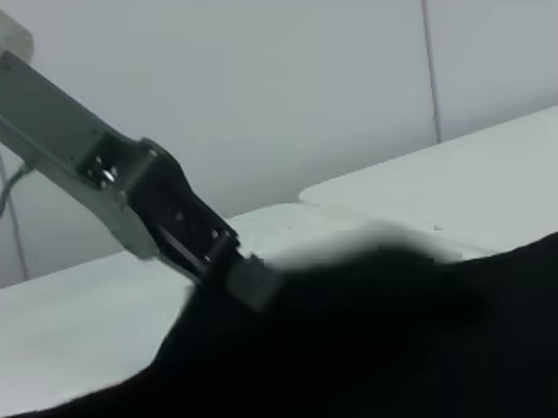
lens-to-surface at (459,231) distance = 28.7 inches
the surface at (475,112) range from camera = 40.4 inches
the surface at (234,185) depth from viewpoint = 36.2 inches
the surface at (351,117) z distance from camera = 37.9 inches
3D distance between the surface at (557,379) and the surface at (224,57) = 18.6 inches
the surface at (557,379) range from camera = 19.7 inches
